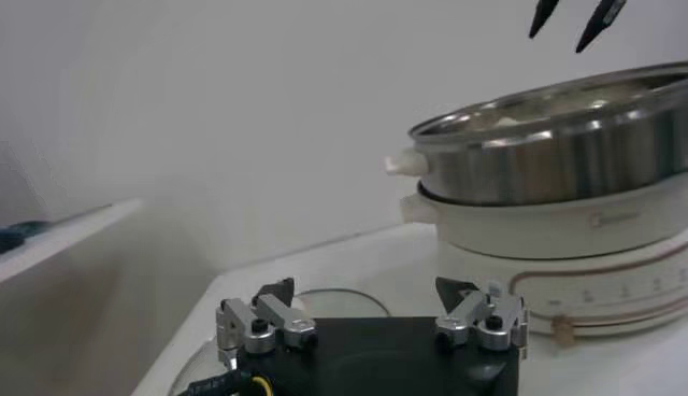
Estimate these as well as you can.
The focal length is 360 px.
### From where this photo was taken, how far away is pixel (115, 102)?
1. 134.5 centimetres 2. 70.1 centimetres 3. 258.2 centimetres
2.

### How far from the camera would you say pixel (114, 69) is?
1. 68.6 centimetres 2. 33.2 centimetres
1.

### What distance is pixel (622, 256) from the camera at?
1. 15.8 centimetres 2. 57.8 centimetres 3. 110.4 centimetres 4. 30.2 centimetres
4.

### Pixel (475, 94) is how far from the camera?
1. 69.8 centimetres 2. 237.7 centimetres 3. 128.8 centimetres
1.

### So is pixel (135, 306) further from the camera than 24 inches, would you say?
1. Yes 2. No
1.

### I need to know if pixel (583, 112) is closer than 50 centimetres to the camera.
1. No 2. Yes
2.

